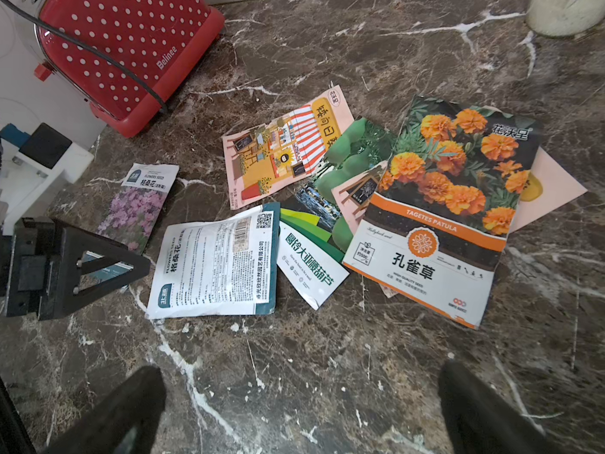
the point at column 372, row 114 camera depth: 333 mm.
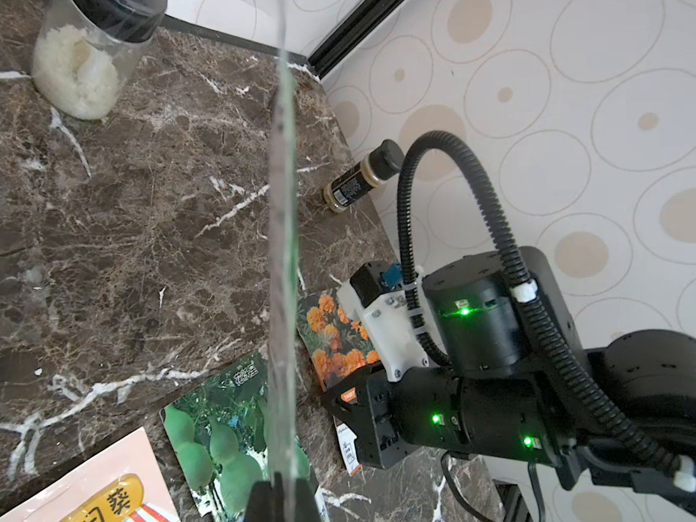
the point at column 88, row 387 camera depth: 237 mm.
